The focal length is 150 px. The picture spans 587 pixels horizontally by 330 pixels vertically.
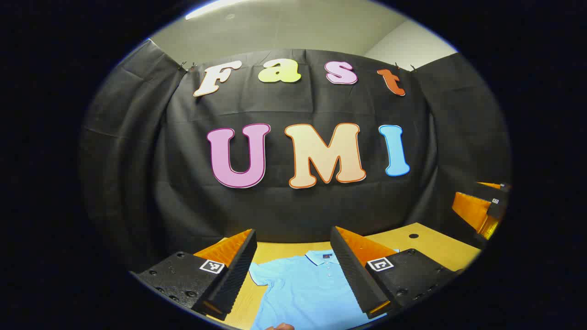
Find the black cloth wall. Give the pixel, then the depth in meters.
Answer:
[297, 216], 0.591 meters

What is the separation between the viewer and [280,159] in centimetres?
59.9

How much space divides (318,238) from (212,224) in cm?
52.5

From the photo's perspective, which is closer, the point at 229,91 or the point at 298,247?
the point at 298,247

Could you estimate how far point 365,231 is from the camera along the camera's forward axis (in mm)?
581

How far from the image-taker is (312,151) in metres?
0.594

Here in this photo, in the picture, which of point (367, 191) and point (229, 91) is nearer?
point (367, 191)

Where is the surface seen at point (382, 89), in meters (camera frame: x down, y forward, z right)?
(-0.524, 0.623, 0.522)

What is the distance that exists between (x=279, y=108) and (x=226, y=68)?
0.592m

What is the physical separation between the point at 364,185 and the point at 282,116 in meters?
0.500

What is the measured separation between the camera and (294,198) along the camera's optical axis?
59.0 cm

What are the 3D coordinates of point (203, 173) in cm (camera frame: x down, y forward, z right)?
(3.0, 59.9, -41.9)

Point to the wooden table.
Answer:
(430, 248)

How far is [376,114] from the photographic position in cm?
60.9

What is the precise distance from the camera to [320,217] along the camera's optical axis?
1.930ft

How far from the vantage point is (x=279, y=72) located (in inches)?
25.88

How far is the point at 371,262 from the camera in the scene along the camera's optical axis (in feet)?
0.202

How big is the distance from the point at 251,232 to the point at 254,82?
31.69 inches

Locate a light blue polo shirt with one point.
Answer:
[307, 288]
